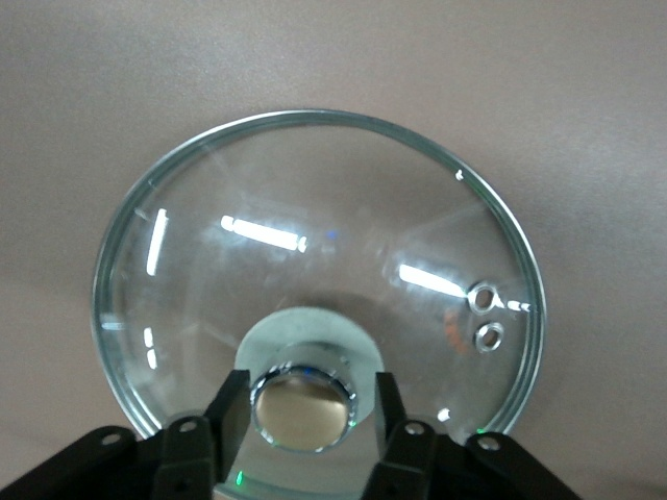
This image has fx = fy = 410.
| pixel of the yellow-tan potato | not in view |
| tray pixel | not in the image |
| pixel of the lid | column 314, row 271 |
| depth reading for the spot at pixel column 628, row 94 (inches) | 7 |
